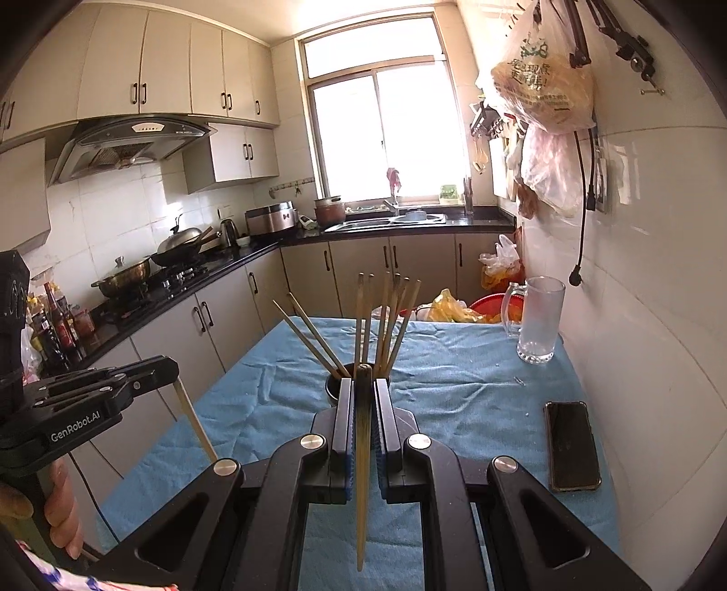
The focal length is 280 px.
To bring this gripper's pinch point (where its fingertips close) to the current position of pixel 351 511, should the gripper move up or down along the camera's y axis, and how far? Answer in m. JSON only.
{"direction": "down", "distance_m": 0.198}

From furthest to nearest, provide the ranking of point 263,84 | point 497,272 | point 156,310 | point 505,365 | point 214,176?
1. point 263,84
2. point 214,176
3. point 497,272
4. point 156,310
5. point 505,365

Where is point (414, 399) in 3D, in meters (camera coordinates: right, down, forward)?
(0.090, 0.139, 0.435)

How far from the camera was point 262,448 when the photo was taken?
37.2 centimetres

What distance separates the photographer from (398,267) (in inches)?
62.05

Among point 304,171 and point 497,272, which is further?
point 304,171

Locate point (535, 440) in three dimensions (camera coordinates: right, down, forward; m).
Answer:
(0.251, 0.179, 0.307)

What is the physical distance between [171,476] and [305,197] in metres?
2.161

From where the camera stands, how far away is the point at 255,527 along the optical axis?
0.045 metres

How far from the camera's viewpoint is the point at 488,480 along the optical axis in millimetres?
63

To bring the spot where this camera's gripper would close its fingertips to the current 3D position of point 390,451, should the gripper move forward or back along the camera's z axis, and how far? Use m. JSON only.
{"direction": "back", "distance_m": 0.055}

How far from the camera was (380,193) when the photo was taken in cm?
203.1

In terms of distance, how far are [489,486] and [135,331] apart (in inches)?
45.93

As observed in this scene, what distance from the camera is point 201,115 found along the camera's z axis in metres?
1.113

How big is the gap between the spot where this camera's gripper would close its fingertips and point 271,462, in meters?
0.066

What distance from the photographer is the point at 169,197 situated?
4.542 feet

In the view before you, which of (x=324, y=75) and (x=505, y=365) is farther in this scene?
(x=324, y=75)

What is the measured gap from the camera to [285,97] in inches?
67.55

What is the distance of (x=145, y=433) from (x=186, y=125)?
1449 millimetres

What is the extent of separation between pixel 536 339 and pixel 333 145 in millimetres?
2127

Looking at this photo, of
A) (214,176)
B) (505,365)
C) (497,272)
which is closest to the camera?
(505,365)

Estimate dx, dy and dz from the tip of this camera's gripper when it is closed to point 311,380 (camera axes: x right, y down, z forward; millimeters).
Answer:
(-90, 89, 384)

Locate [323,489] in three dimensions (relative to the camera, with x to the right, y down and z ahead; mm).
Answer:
(-10, 48, 65)

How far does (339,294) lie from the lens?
5.851 feet

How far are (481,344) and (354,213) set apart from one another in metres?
1.748

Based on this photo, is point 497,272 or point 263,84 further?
point 263,84

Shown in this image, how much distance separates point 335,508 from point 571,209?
75.6 centimetres
